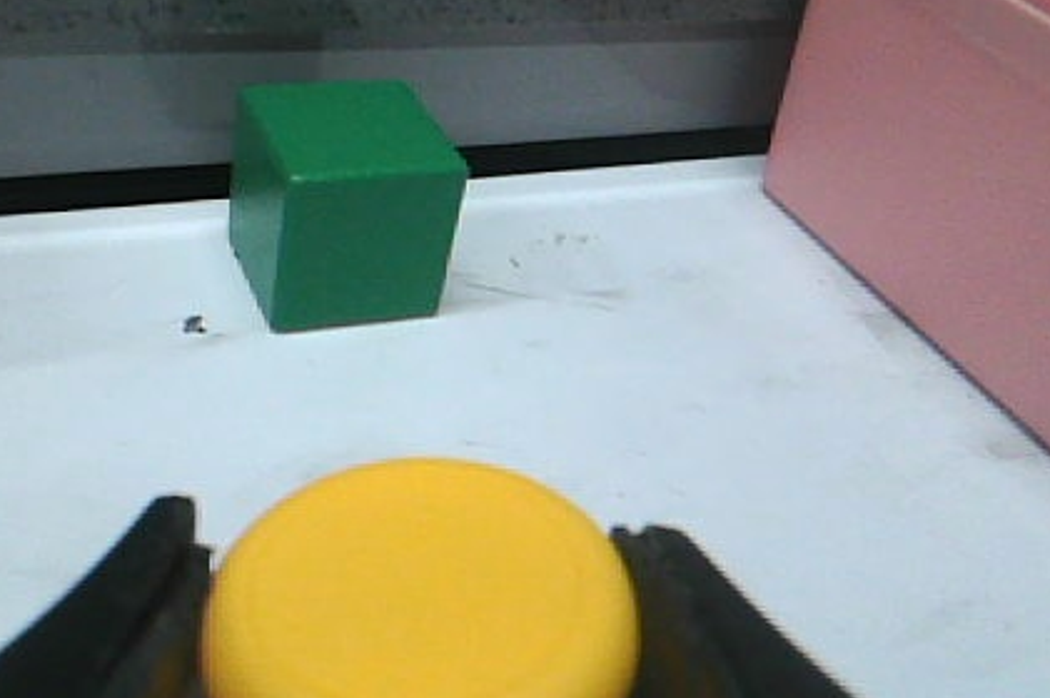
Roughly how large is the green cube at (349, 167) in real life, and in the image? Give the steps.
True size: about 6.5 cm
Edge pixels: (349, 83), (349, 322)
Size in pixels = 322 - 83 = 239 px
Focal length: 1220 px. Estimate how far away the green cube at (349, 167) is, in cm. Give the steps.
Distance = focal length * true size / size in pixels = 1220 * 6.5 / 239 = 33.2 cm
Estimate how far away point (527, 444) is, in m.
0.30
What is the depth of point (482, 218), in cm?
38.6
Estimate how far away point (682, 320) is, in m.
0.36
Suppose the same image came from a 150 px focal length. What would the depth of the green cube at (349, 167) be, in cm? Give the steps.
Distance = focal length * true size / size in pixels = 150 * 6.5 / 239 = 4.1 cm
